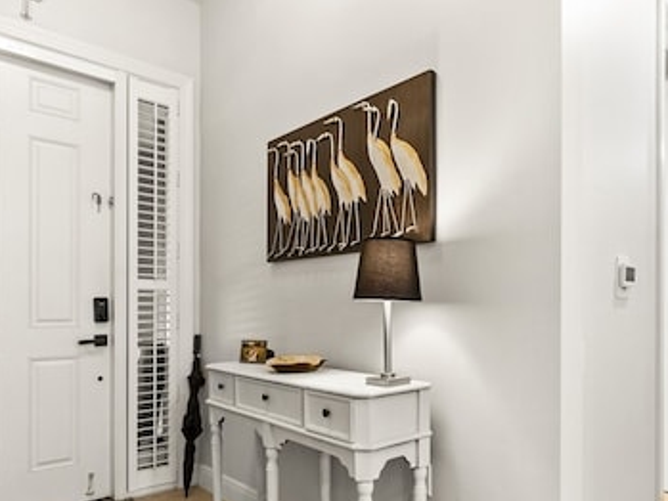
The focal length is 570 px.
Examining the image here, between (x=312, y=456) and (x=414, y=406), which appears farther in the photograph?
(x=312, y=456)

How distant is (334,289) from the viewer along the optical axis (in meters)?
2.43

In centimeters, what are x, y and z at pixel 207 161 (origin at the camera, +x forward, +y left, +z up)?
(354, 71, 50)

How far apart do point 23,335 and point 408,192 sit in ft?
7.02

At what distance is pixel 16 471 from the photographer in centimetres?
295

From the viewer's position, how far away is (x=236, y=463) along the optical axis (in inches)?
119

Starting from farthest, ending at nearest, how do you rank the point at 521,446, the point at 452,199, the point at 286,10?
the point at 286,10 > the point at 452,199 > the point at 521,446

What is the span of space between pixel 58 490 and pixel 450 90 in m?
2.76

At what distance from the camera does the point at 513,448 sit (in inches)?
63.9

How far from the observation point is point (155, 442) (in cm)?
330

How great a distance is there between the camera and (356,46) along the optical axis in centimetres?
241

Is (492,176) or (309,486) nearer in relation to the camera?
(492,176)

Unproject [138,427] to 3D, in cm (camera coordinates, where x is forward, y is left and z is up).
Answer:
(325, 106, -99)

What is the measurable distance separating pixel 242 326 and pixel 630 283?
1919 millimetres

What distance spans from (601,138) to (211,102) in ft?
7.58

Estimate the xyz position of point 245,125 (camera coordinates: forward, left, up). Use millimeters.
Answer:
(3185, 441, 644)

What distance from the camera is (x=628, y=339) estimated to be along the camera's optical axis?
2.06m

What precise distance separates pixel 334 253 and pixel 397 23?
91 cm

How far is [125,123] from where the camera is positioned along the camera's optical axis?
11.1 ft

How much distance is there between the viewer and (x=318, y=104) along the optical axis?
262 centimetres

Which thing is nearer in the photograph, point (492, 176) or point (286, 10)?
point (492, 176)

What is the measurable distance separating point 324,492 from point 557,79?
1708mm

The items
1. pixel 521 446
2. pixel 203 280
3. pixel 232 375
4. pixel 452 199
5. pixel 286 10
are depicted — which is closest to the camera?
pixel 521 446
